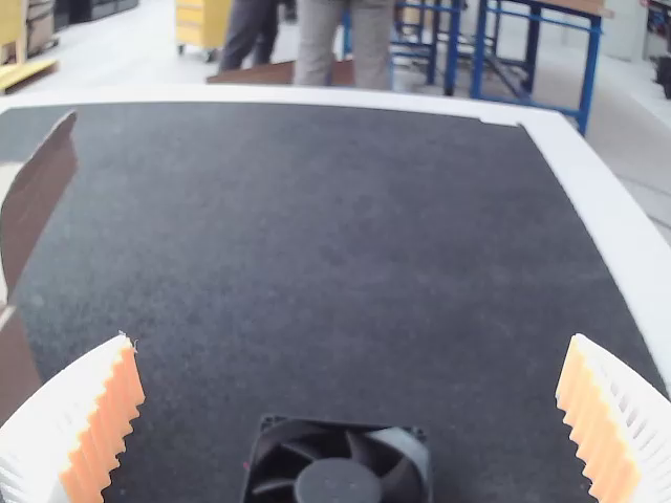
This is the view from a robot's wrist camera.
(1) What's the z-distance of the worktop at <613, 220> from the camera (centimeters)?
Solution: 65.1cm
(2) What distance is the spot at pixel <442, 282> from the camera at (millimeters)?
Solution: 500mm
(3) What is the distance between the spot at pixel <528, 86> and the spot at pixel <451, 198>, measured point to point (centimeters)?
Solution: 418.1cm
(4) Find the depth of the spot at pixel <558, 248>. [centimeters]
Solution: 56.6cm
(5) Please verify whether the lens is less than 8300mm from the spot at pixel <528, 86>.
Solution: yes
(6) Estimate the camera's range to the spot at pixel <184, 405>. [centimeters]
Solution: 35.4cm
